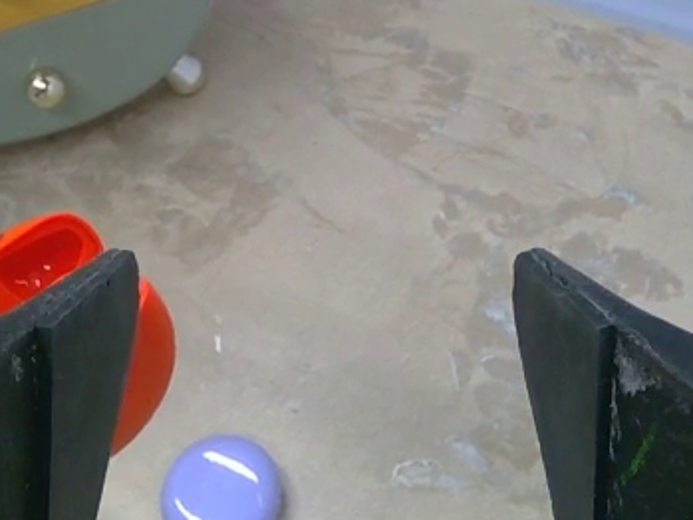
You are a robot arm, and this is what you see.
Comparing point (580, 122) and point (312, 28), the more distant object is point (312, 28).
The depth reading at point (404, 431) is 35cm.
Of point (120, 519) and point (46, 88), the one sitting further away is point (46, 88).
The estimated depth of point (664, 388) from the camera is 9cm.
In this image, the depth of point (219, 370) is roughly 38cm.
